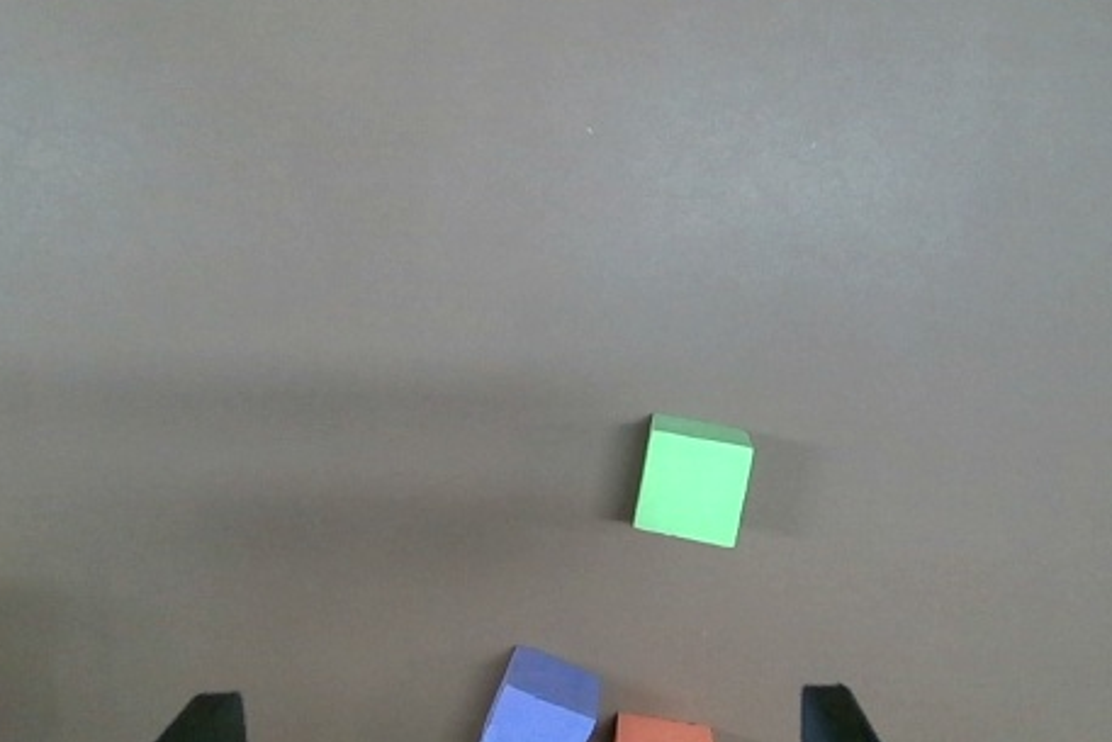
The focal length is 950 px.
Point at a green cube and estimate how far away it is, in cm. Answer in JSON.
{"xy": [699, 461], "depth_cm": 54.2}
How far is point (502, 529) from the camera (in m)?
0.606
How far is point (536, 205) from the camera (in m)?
0.584
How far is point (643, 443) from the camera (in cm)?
59.8
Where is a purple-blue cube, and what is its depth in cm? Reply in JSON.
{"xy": [543, 716], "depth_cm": 56.0}
